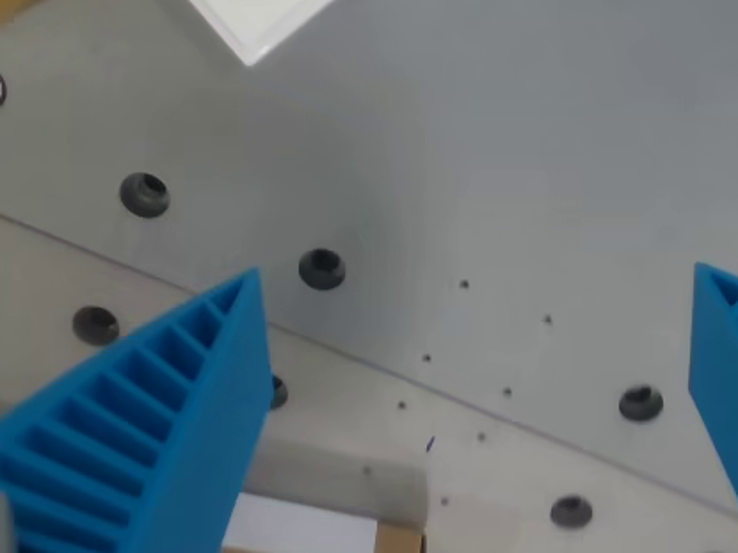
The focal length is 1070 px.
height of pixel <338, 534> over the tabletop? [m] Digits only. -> 0.018
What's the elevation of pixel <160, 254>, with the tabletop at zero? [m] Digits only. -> 0.000
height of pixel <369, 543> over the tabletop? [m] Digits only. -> 0.019
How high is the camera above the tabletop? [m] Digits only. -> 0.376
